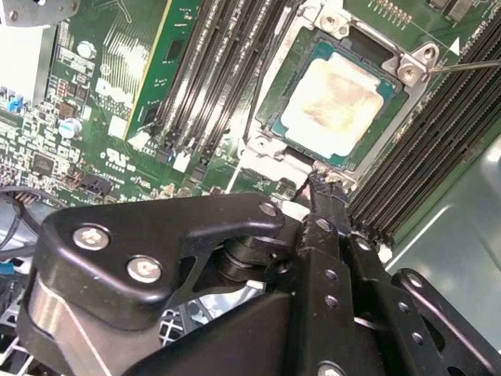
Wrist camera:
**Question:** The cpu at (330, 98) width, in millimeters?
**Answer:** 43 mm

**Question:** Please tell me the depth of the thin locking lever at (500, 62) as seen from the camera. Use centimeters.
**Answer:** 17.9 cm

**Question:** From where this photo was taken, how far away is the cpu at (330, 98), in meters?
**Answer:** 0.187 m

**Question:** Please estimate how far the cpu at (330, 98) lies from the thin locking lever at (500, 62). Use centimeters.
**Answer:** 8.5 cm

